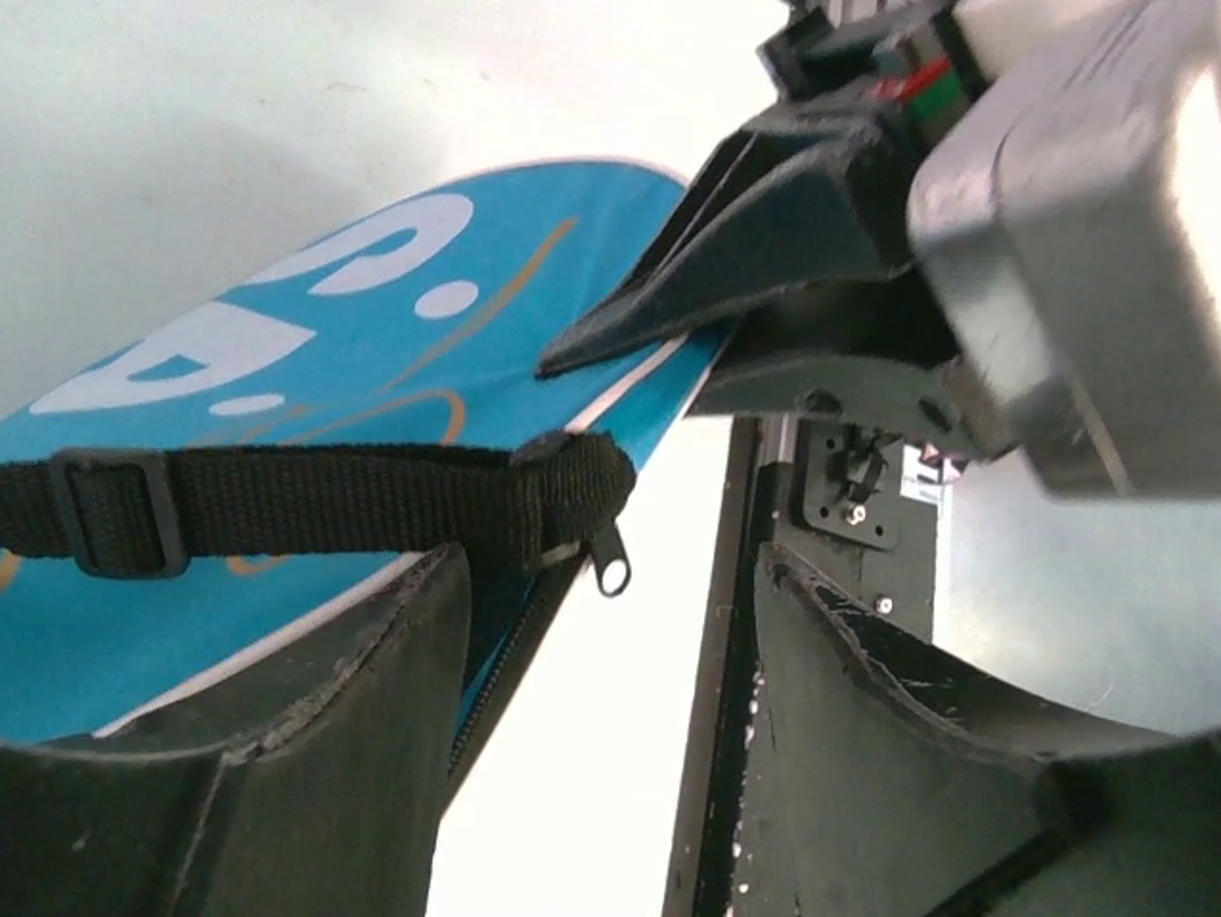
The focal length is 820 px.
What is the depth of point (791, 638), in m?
0.116
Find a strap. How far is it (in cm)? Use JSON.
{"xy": [129, 512], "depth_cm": 14.6}
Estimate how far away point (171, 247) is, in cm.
33.1
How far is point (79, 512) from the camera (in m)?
0.145
